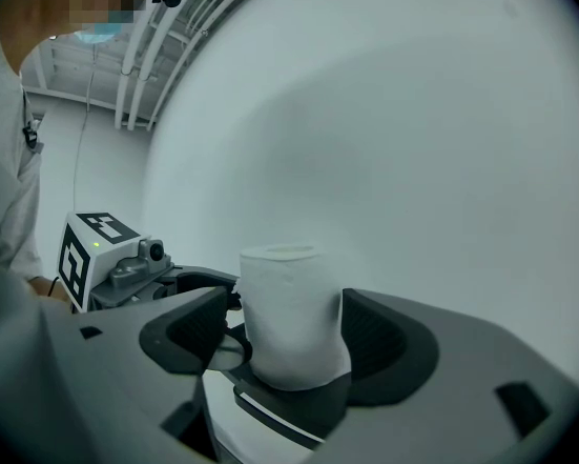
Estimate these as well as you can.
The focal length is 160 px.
> Identify whichever of the spot at 162,251 and the spot at 332,136 lies farther from the camera.
the spot at 332,136
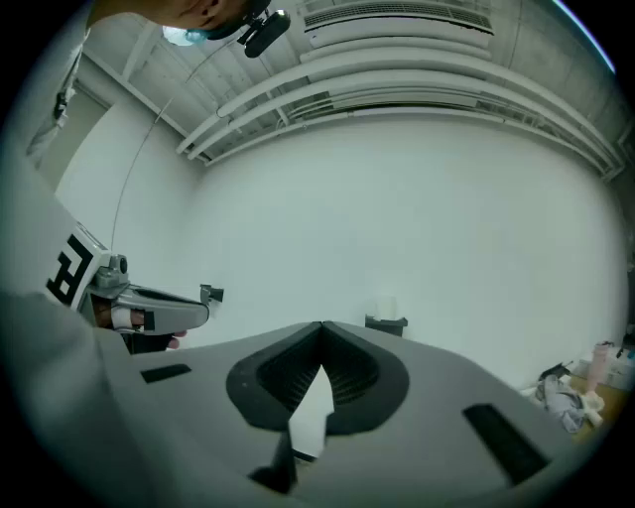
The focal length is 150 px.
> Identify whichever of the spot at 441,155 and the spot at 194,228 lies farther from the camera.
the spot at 194,228
